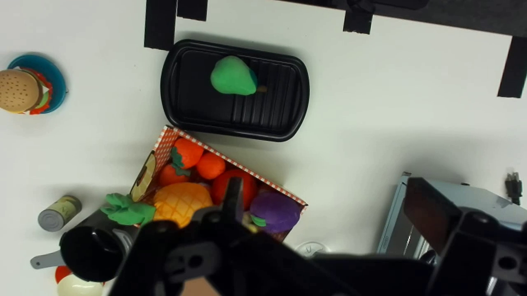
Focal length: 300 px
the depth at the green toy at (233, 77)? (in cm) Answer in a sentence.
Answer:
The distance between the lens and the green toy at (233, 77) is 49.4 centimetres.
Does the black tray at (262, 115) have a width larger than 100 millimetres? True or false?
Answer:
True
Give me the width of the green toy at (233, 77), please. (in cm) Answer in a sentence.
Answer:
To fit around the green toy at (233, 77), the fingers should spread 7.4 centimetres.
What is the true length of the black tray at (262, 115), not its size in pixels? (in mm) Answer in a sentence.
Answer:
End to end, the black tray at (262, 115) spans about 257 millimetres.
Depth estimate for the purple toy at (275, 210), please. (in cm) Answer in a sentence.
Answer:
The purple toy at (275, 210) has a depth from the camera of 49.1 centimetres.
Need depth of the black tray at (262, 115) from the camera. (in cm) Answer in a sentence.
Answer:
The z-distance from the camera to the black tray at (262, 115) is 55.7 centimetres.
